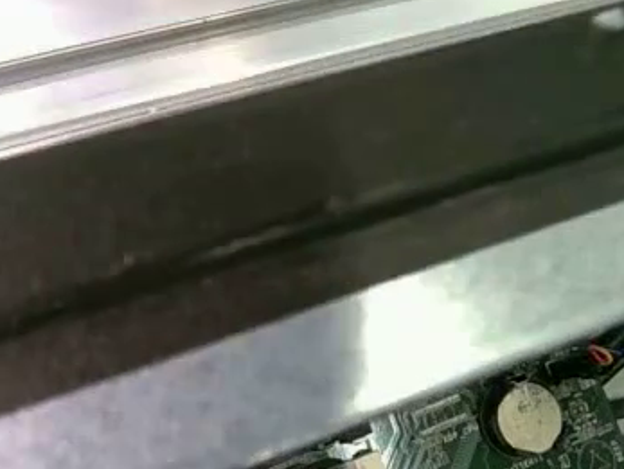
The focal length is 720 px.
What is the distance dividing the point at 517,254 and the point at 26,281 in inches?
1.07

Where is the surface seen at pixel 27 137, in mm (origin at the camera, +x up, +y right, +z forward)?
(29, -83, 205)

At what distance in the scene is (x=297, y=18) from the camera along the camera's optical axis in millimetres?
241

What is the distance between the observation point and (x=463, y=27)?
25.7cm

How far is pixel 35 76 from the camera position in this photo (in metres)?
0.211

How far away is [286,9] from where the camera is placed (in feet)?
0.791

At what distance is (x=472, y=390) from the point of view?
0.673 ft

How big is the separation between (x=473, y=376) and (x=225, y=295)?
0.015m

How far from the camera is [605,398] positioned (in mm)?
218

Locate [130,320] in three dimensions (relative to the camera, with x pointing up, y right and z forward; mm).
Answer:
(-4, -9, 35)

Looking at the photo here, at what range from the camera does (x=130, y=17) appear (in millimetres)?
225

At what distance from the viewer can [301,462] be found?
18.3 cm

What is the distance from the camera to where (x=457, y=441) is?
0.200 metres

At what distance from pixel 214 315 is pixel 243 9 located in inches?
8.48

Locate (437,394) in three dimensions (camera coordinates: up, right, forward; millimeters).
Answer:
(-9, 7, 40)
